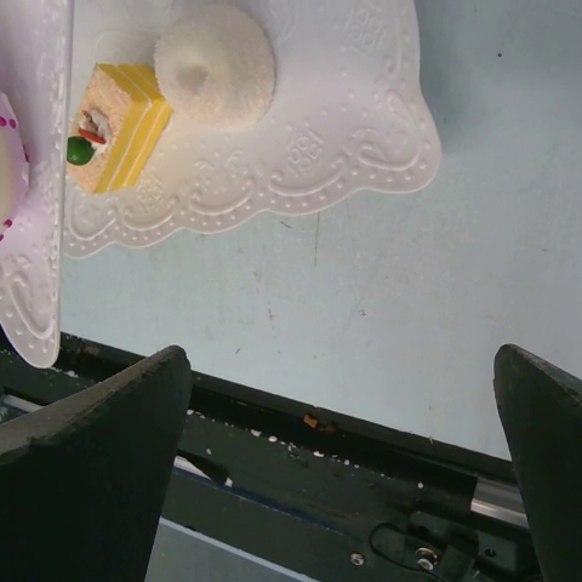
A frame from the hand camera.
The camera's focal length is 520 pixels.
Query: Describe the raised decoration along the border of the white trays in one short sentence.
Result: The border has embossed curling scrolls and small raised dots.
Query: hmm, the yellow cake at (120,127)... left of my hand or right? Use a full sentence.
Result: With respect to the fingers, the yellow cake at (120,127) is located on the left.
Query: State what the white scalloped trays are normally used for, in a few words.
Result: Serving or displaying food
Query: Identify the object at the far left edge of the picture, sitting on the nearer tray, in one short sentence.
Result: It is a pale, rounded item with bright pink dots, only partly in view.
